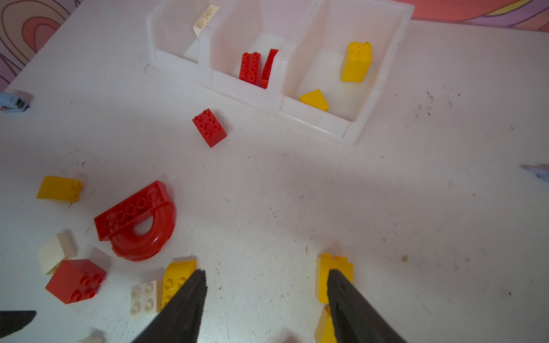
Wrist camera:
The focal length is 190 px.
Facing the same way as the lens, would the long red lego @ <77, 279> be off to your right or left? Format: JSON
=> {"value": "left"}
If you counted objects on each side of the photo's vertical midline, which side's count, right or left, would leave out the white lego @ <58, 250>? Format: JSON
=> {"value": "right"}
